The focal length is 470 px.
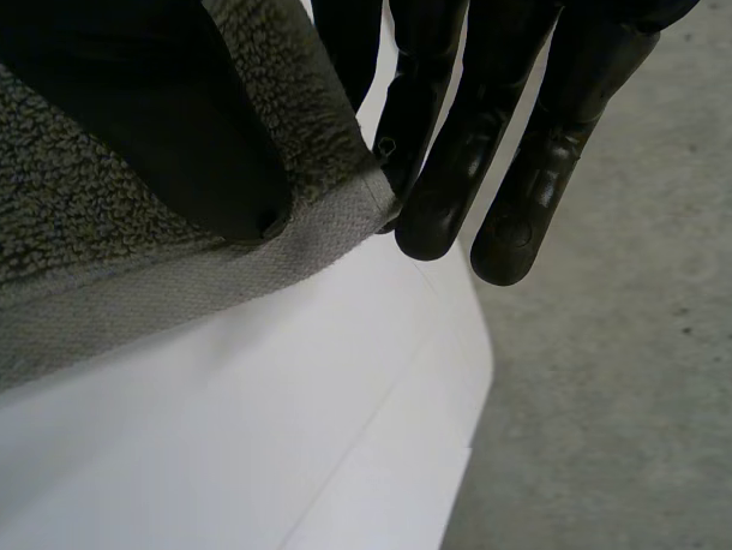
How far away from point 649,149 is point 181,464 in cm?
49.3

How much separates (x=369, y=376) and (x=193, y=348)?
0.14 meters

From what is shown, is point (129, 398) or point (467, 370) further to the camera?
point (467, 370)

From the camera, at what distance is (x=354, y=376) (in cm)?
30.1

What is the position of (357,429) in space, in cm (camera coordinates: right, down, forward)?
(-0.5, 9.4, 29.0)

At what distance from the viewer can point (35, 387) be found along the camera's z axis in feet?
0.47

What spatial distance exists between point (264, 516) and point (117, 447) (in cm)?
8.1

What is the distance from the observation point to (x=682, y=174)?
0.46 m

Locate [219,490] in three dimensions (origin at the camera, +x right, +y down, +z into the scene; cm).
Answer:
(-6.1, 8.9, 19.4)

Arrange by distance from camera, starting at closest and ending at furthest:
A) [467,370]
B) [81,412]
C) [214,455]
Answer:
[81,412] → [214,455] → [467,370]

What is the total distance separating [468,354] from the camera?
0.51 meters

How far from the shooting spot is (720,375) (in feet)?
1.66

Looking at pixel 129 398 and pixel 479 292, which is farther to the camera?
pixel 479 292

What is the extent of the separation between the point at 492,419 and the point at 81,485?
1.855 ft

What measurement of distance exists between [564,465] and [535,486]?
0.06 metres

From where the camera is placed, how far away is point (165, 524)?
17.0cm

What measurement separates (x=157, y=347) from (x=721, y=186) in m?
0.51

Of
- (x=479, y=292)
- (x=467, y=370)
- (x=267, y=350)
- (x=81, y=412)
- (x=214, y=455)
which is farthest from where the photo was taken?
(x=479, y=292)

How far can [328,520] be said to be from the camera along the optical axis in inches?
9.79

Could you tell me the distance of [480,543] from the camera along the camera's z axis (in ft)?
2.34

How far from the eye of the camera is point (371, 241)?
14.32 inches

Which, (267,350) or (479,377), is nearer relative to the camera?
(267,350)

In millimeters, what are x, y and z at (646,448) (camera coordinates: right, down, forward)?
(333, 206, 564)
